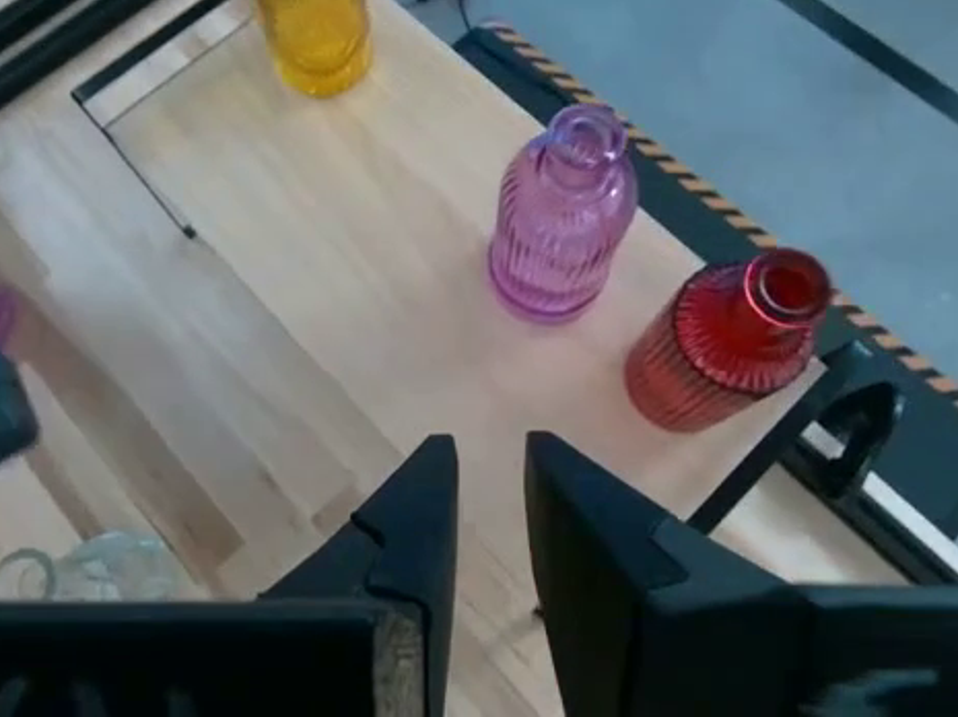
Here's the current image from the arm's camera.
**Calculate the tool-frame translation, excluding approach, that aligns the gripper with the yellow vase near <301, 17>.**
left: 0.08 m, then up: 0.10 m

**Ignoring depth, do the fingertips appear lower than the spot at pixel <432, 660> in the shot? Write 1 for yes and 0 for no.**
0

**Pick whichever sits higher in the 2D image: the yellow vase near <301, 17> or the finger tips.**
the yellow vase near <301, 17>

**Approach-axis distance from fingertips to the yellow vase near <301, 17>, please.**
about 0.30 m

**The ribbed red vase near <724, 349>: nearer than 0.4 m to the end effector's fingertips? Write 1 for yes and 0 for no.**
1

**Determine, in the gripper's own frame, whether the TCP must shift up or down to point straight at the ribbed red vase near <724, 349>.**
down

